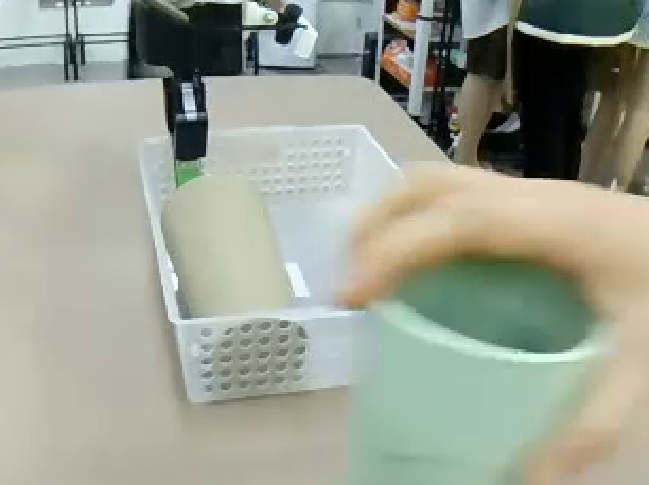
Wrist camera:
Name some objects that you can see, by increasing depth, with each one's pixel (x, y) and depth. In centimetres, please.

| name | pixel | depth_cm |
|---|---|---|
| beige cylinder | [225, 255] | 50.8 |
| white plastic basket | [314, 183] | 72.0 |

